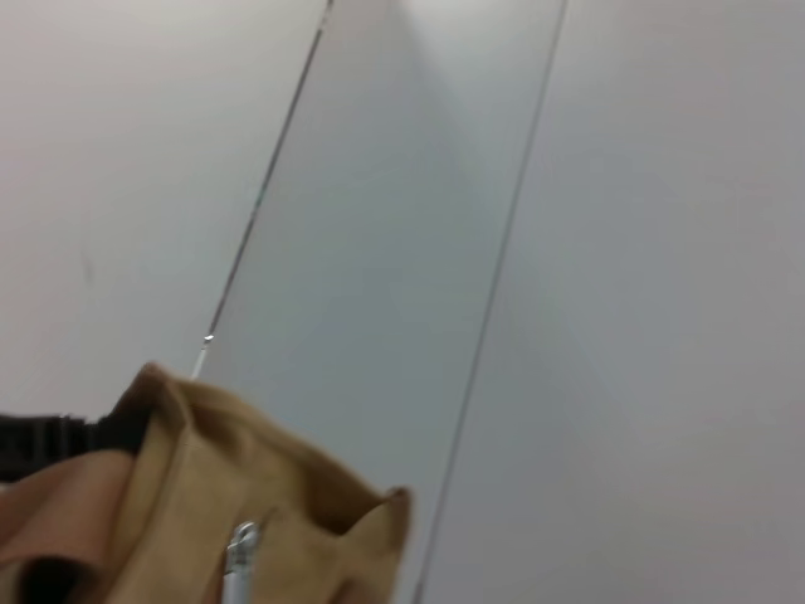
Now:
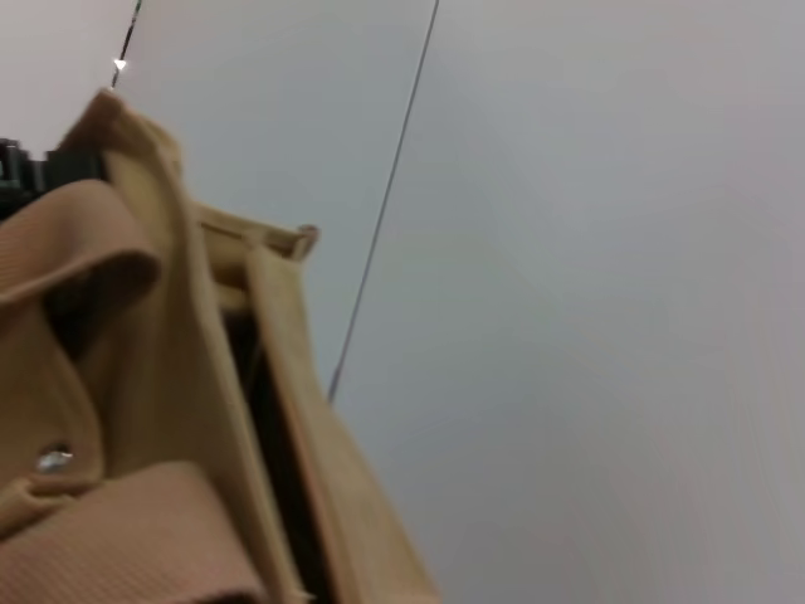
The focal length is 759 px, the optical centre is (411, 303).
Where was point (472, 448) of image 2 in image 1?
out of view
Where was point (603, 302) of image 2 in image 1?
[684, 519]
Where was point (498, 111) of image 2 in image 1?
[566, 319]
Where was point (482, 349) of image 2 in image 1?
[558, 566]
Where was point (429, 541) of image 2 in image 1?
out of view
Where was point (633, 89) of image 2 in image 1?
[700, 297]
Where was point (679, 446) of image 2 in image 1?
out of view
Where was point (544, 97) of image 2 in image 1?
[610, 305]
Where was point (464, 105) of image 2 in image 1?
[533, 313]
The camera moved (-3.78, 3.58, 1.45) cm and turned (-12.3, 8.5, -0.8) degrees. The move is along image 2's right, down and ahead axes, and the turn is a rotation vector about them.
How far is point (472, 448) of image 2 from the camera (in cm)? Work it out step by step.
Same point in image 1: out of view, so can't triangulate
Depth ~ 61.9 cm
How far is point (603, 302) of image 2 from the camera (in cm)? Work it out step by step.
Same point in image 1: (684, 519)
Lens distortion: small
Corrected for the turn = (684, 519) rotated by (12.3, -8.5, 0.8) degrees = (553, 348)
Shift in x = 553 - 603 = -50 px
Pixels from centre = 553 - 411 = 142 px
Depth = (focal length * move right - pixels from centre * move ahead) / shift = (759 * (-3.78) - 142 * 1.45) / (-50) = (-2869.02 - 205.9) / (-50) = -3074.92 / (-50) = 61.5 cm
